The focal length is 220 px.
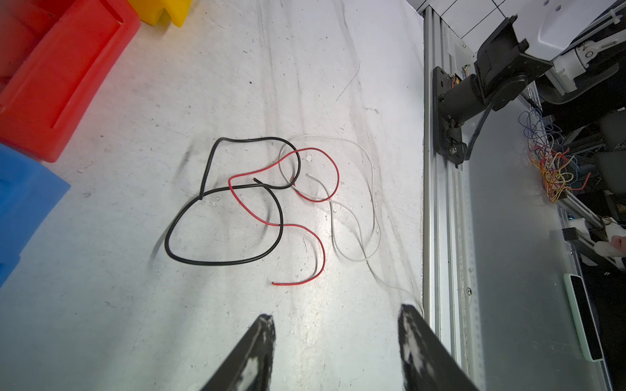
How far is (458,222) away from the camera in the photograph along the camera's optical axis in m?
0.35

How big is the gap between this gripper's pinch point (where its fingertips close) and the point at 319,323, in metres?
0.12

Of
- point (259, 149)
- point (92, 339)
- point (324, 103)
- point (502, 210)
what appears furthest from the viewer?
point (502, 210)

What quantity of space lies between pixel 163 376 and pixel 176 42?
0.819ft

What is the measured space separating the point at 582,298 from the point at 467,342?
1.456 ft

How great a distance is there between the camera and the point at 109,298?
0.457 feet

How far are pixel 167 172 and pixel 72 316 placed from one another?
97 mm

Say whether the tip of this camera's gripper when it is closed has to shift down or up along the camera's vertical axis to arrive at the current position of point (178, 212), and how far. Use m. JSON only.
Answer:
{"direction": "up", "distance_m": 0.039}

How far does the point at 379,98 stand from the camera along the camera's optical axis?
1.095 feet

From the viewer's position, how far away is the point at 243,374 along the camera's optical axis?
0.06m

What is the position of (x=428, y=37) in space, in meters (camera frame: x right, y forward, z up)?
(0.226, 0.474, 0.321)

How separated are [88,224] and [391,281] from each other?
26.9 centimetres

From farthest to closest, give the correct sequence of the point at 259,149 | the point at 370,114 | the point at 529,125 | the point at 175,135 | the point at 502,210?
the point at 529,125 > the point at 502,210 > the point at 370,114 > the point at 259,149 > the point at 175,135

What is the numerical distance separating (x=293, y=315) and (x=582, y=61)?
1.57 metres

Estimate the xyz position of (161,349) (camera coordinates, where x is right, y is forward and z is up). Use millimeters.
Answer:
(-108, 146, -95)

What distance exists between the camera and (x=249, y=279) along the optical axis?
182mm

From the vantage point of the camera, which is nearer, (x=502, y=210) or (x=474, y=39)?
(x=502, y=210)

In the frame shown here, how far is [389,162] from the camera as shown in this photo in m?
0.31

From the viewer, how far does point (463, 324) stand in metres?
0.30

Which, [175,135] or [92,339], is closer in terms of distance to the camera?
[92,339]

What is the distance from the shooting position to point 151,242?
0.16 meters

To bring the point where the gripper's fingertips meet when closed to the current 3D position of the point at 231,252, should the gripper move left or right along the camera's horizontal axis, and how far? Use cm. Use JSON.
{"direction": "left", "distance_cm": 7.6}

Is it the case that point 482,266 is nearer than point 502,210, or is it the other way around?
point 482,266

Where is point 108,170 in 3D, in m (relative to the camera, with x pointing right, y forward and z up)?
(-0.152, 0.154, 0.017)

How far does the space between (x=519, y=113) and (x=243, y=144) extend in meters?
0.81

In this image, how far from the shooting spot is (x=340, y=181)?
0.838 feet

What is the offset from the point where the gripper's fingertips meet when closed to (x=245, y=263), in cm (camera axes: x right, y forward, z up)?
(-6.6, 8.8, -0.2)
